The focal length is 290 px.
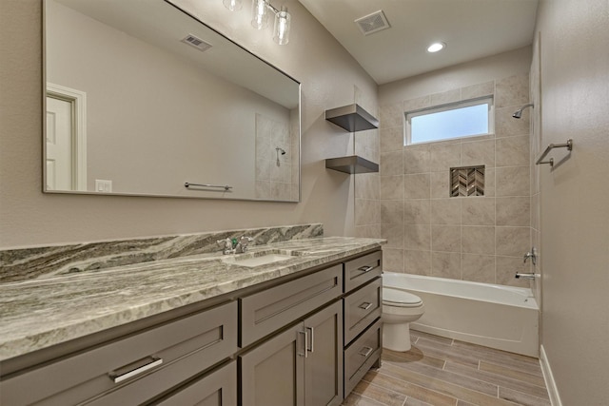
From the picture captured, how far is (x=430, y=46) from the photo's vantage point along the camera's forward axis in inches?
109

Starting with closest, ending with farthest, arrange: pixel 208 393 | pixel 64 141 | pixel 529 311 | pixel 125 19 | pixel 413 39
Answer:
1. pixel 208 393
2. pixel 64 141
3. pixel 125 19
4. pixel 529 311
5. pixel 413 39

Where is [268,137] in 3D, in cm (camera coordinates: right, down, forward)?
(-24, -44, 190)

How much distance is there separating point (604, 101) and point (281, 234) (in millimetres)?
1611

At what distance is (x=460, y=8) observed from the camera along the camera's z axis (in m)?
2.25

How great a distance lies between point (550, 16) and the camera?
5.61 feet

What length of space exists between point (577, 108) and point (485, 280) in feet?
7.42

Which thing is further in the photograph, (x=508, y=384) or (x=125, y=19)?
(x=508, y=384)

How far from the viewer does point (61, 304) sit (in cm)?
66

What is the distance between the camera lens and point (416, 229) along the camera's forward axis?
335 cm

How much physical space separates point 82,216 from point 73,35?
654 millimetres

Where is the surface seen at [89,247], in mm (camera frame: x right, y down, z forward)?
(-773, 161, 1028)

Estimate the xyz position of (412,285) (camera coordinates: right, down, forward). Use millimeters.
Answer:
(1222, 937, 3230)

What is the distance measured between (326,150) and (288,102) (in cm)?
59

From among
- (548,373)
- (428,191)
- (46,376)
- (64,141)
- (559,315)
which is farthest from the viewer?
(428,191)

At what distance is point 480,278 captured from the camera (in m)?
2.97

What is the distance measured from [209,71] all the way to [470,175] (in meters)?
2.77

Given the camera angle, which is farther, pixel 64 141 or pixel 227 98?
pixel 227 98

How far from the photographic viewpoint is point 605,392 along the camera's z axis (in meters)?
0.88

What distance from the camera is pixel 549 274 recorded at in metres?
1.77

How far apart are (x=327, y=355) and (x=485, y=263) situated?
7.69 ft

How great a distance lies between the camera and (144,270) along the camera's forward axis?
1038 millimetres

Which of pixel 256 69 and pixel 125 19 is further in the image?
pixel 256 69
